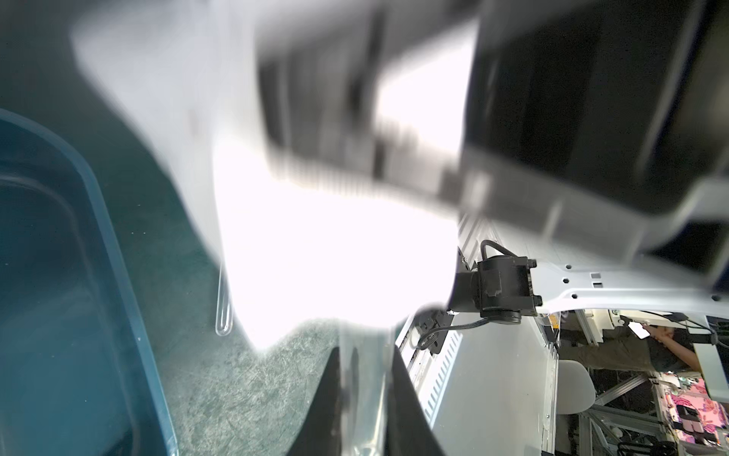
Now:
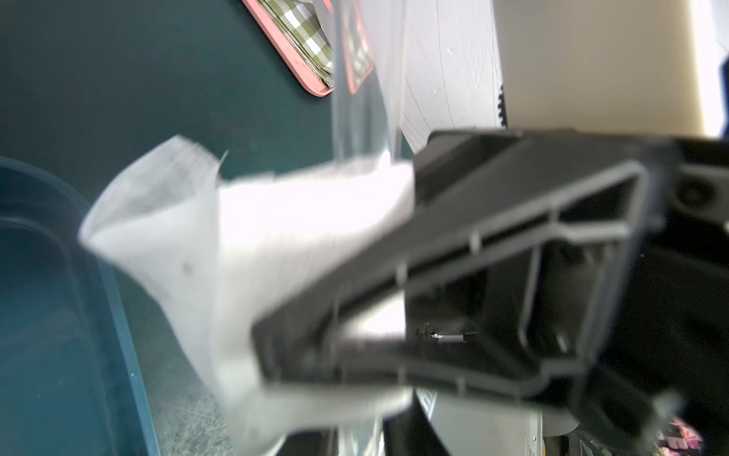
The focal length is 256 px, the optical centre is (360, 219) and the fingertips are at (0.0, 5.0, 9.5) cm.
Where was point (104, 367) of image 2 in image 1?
[115, 332]
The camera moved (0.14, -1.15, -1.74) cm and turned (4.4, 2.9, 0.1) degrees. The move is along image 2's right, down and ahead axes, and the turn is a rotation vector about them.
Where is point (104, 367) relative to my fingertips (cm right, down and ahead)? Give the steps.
Match in image 1: (115, 332)
Lens distortion: small
Without the rotation = (115, 332) rotated by (-4.4, -2.9, -0.1) degrees = (78, 364)
Shift in x = 78 - 104 = -26 px
Pixels from centre = 78 - 360 = -282 px
Depth = (focal length * move right - pixels from centre * move ahead) / shift = (256 * 0.14 - (-282) * (-1.74)) / (-26) = (35.84 - 490.68) / (-26) = -454.84 / (-26) = 17.5 cm
Right of the camera ≈ -17.6 cm
Down from the camera ≈ 9.5 cm
From the fingertips = (right, down, depth) - fingertips = (-17.6, 9.5, 17.5) - (0.0, 5.0, 9.5) = (-17.6, 4.5, 8.0) cm
Is that point where the fingertips would close? no
